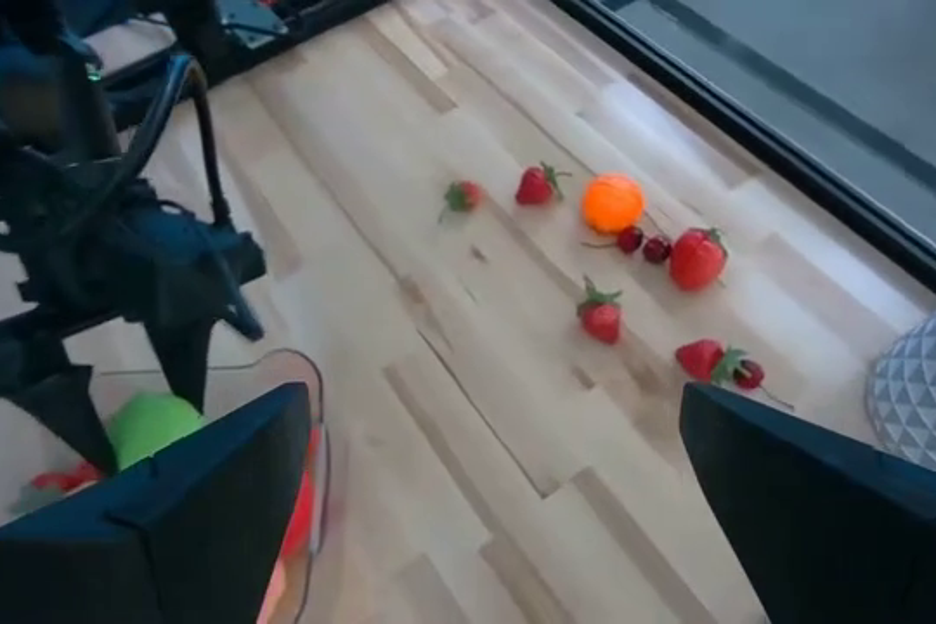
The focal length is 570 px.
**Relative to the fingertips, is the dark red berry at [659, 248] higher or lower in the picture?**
higher

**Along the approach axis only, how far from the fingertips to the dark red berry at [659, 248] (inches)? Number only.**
14.6

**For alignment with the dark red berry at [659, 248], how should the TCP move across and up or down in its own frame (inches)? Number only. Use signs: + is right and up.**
(6.3, -2.6)

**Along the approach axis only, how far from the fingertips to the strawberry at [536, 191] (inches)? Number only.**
16.5

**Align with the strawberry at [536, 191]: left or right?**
right

